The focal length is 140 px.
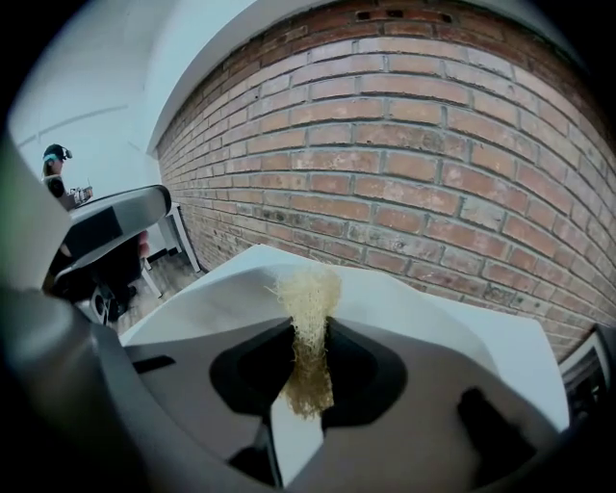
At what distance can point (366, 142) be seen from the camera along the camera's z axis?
0.269 m

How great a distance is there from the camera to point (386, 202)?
1.007 feet

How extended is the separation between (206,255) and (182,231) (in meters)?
0.443

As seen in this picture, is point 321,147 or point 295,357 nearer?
point 295,357

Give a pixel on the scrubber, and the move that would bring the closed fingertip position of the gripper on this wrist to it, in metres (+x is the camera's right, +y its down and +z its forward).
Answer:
(306, 289), offset (0.004, -0.023, -0.007)

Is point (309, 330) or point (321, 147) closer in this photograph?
point (309, 330)

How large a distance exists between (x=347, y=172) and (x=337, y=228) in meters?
0.150

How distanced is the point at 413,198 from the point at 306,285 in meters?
0.314

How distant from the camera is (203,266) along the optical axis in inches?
53.26

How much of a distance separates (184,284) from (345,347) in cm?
179.2

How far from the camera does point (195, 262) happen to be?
1.364 meters

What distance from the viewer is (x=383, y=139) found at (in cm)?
24.9

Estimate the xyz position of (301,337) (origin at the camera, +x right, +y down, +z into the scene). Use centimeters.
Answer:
(-0.6, 6.0, 8.7)

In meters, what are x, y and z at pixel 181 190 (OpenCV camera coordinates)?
(-1.069, -0.468, 0.927)

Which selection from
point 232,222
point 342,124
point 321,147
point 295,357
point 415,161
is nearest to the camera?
point 295,357

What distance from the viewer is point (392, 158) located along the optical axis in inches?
10.19

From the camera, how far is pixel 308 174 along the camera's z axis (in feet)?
1.219

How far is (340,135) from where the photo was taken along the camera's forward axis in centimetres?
28.7
